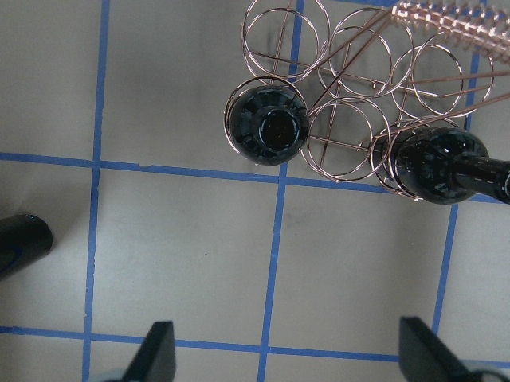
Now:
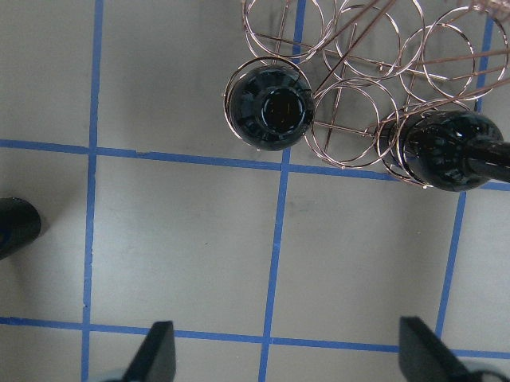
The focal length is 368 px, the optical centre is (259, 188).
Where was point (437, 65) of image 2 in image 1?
[427, 84]
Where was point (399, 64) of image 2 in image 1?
[391, 83]
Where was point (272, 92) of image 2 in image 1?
[268, 113]
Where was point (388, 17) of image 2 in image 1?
[381, 39]
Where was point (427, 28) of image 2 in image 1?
[416, 48]
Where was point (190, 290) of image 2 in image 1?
[189, 300]
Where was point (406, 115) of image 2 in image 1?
[398, 131]
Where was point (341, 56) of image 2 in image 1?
[335, 76]
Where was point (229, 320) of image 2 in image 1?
[227, 330]
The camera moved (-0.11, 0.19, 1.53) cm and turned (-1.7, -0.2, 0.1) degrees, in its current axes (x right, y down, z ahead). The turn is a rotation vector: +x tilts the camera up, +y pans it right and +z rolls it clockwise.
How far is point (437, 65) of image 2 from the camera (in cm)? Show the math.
Match in image 1: (427, 84)
Lens distortion: small
Corrected for the turn = (427, 84) rotated by (1.7, 0.2, -0.1) degrees = (430, 72)
Shift in x = 430 - 437 = -7 px, too small to triangulate
Depth by eye ≈ 45.7 cm
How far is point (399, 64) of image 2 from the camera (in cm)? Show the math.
Match in image 1: (391, 83)
Lens distortion: small
Corrected for the turn = (391, 83) rotated by (1.7, 0.2, -0.1) degrees = (393, 71)
Shift in y = 71 - 64 = 7 px, too small to triangulate
Depth by eye ≈ 45.3 cm
